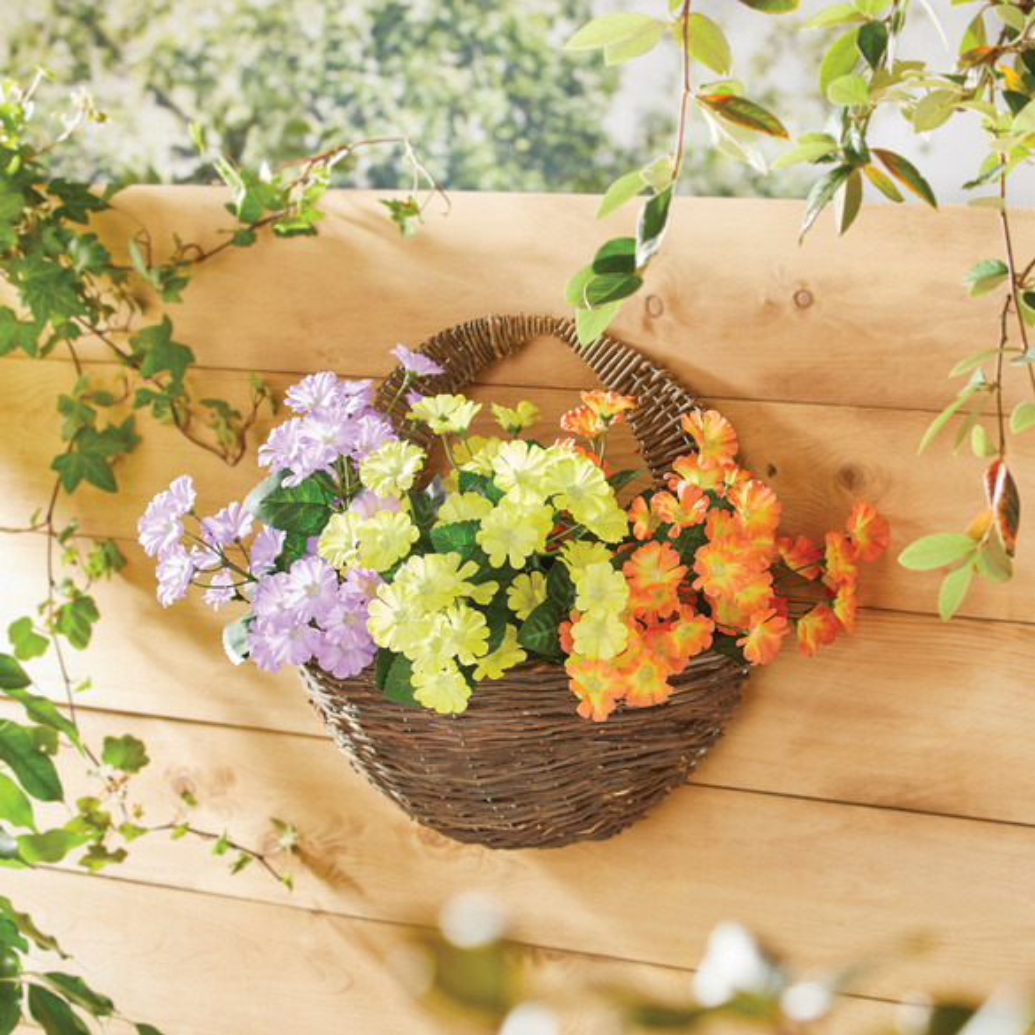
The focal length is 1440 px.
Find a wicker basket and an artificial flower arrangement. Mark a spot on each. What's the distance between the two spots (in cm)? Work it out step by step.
Wicker basket: pixel (531, 705), depth ≈ 86.2 cm
Artificial flower arrangement: pixel (499, 552), depth ≈ 81.5 cm
Difference across the image ≈ 9.4 cm
Depth difference = 86.2 - 81.5 = 4.7 cm
Straight-line distance = sqrt(difference across the image^2 + depth difference^2) = sqrt(9.4^2 + 4.7^2) = 10.5 cm
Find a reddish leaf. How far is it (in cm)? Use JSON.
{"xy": [1004, 503], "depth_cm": 68.5}
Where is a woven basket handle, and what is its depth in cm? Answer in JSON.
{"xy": [598, 358], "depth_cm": 99.0}
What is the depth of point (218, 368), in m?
1.12
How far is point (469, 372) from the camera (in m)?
1.03
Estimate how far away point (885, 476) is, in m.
0.97
